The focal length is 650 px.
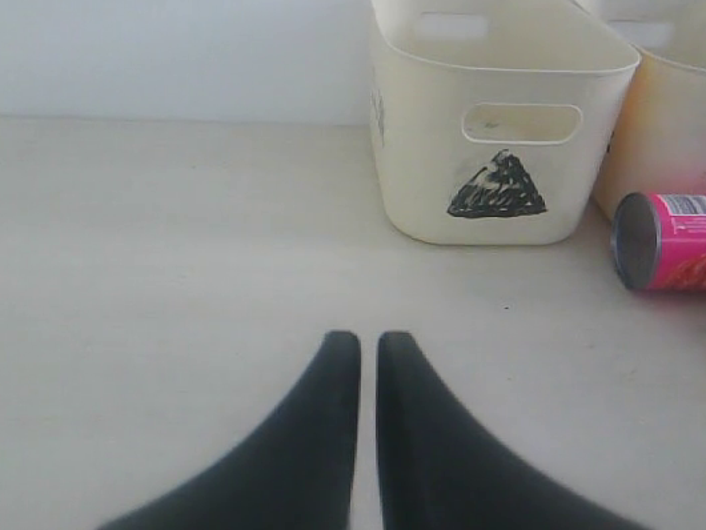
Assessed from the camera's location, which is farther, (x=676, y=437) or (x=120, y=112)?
(x=120, y=112)

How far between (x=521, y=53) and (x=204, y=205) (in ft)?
1.087

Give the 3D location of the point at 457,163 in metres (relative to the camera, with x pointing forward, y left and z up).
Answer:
(0.450, -0.073, 0.071)

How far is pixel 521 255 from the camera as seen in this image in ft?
1.619

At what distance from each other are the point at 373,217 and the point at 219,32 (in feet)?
0.803

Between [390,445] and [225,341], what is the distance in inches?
12.84

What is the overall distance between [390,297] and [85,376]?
190 mm

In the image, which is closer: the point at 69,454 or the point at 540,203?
the point at 69,454

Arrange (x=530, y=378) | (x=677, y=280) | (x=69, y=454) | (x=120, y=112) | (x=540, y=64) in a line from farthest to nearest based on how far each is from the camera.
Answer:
(x=120, y=112), (x=540, y=64), (x=677, y=280), (x=530, y=378), (x=69, y=454)

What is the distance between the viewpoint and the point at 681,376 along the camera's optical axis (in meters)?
0.392

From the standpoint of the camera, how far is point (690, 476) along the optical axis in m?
0.334

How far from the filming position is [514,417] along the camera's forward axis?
0.362 m

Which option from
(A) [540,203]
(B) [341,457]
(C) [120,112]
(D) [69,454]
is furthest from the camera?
(C) [120,112]

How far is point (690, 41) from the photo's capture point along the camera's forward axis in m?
0.622

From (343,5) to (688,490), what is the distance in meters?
0.482

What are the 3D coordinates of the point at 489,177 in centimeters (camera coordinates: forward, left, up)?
(45.7, -9.7, 6.2)

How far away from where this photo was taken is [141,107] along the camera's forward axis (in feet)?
2.149

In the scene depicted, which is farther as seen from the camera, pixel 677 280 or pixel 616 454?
pixel 677 280

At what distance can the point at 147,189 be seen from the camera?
55.3 cm

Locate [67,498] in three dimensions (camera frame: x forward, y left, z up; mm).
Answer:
(314, 130, -106)

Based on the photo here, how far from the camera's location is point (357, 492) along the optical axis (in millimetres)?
324

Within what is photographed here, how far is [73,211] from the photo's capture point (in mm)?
519

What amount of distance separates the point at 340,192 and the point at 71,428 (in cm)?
29.2
